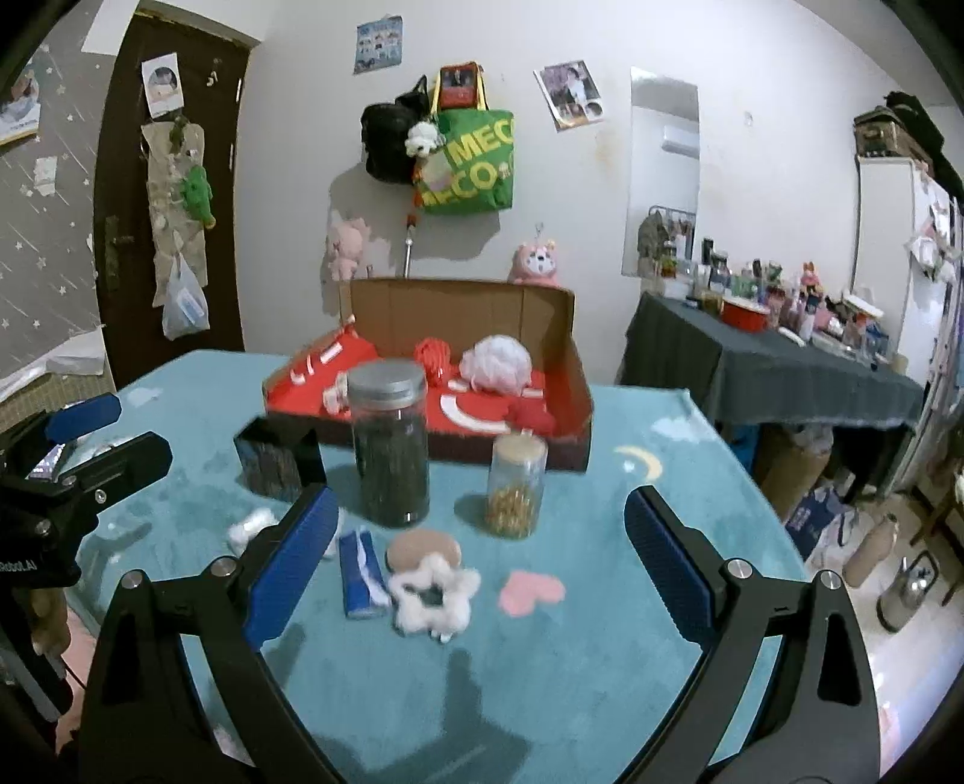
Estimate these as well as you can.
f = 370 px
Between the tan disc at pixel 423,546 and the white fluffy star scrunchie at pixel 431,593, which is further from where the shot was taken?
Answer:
Probably the tan disc.
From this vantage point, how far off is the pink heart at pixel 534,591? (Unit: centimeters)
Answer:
The depth is 22.9 centimeters.
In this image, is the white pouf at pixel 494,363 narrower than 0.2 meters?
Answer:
yes
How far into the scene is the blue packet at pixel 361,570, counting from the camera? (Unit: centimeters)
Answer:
22.1 centimeters from the camera.
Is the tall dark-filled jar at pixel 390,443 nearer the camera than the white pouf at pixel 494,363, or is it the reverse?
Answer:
Pretty sure it's the tall dark-filled jar.
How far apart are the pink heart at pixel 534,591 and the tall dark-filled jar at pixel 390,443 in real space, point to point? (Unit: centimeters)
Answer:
Somewhere around 14.5 centimeters.
